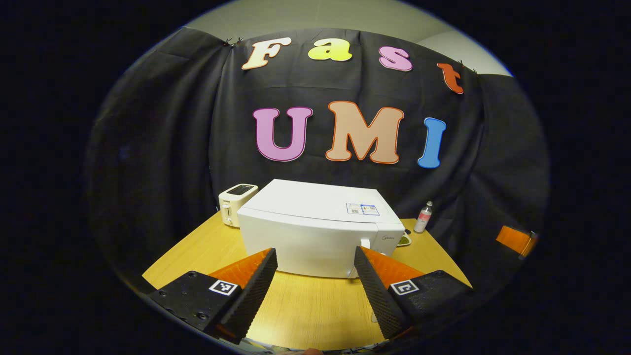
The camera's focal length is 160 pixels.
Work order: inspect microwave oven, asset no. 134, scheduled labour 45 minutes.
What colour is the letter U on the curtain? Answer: The letter U is pinkish purple.
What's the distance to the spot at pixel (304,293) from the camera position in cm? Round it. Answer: 32
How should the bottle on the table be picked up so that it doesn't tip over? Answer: Grip it gently around its body
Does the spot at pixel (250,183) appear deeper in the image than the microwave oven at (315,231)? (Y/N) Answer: Y
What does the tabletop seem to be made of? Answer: Wood
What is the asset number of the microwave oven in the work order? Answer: Asset no. 134
